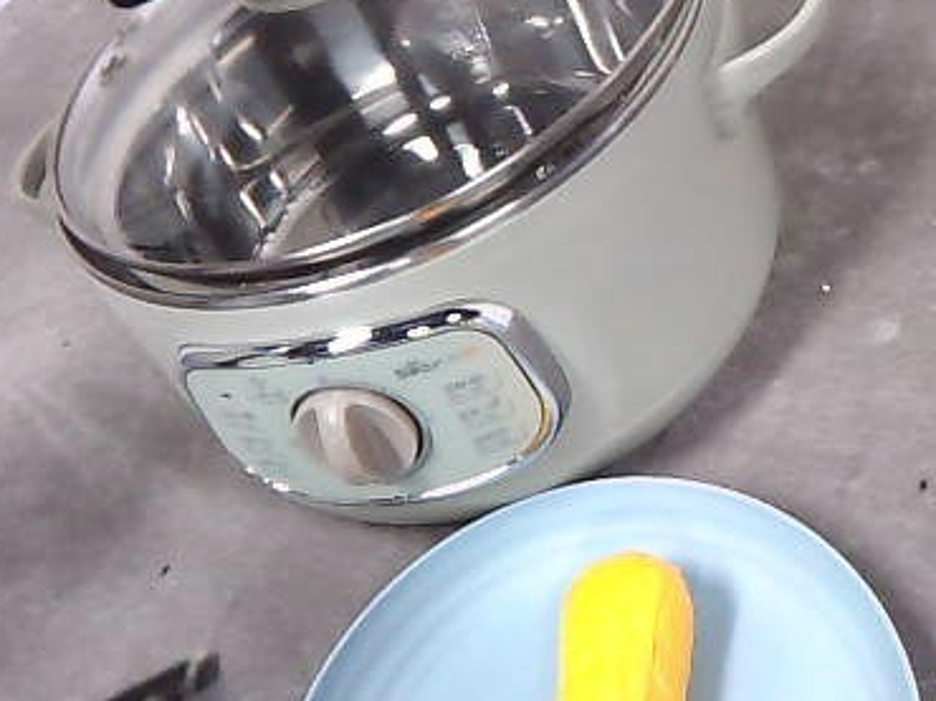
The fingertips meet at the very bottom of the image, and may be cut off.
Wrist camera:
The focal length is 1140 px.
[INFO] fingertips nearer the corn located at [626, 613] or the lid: The corn
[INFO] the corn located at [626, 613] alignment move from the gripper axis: Left: 0.001 m, then down: 0.093 m
